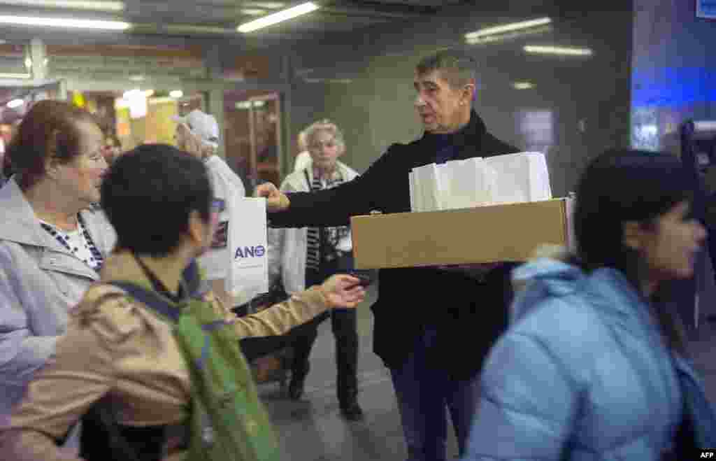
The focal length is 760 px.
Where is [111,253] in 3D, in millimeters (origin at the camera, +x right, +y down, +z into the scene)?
(-550, 52, 1705)

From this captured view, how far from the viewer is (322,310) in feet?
7.63

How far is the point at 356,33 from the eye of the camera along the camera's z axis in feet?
36.1

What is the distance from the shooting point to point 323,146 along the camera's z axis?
589 cm

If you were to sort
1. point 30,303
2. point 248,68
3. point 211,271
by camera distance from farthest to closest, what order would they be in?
1. point 248,68
2. point 211,271
3. point 30,303

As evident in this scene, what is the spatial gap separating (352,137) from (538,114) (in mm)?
3270

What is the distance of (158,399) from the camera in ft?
5.10

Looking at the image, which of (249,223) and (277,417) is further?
(277,417)

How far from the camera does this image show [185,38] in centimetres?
1062

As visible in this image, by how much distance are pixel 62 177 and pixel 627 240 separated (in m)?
1.75

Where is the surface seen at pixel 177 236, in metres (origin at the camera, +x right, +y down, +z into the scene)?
(-0.40, 0.01, 1.68)

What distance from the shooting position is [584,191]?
1564 mm

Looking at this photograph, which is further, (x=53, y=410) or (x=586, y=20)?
(x=586, y=20)

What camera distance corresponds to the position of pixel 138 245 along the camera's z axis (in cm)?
166

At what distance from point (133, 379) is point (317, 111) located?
10.3 meters

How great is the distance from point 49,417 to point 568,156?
295 inches

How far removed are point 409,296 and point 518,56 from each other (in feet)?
21.5

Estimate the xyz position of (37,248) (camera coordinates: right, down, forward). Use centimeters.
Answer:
(-100, 6, 238)

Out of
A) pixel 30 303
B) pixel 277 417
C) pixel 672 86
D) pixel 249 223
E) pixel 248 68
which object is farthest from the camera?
pixel 248 68

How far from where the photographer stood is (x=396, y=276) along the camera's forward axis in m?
2.93

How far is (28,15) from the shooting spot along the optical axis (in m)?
8.88

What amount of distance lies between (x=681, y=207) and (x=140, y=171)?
44.0 inches

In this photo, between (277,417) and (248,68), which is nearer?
(277,417)
